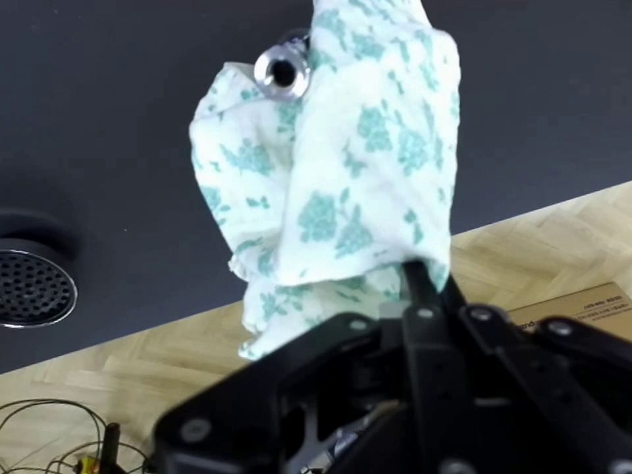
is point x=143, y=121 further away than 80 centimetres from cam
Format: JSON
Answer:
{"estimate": false}
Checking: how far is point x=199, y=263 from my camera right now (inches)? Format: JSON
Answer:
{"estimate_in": 19}
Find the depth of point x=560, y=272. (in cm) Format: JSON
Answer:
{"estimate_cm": 180}
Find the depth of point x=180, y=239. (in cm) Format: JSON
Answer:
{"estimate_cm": 46}
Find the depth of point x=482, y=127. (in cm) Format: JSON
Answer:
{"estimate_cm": 45}
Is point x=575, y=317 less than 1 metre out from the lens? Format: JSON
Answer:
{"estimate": false}
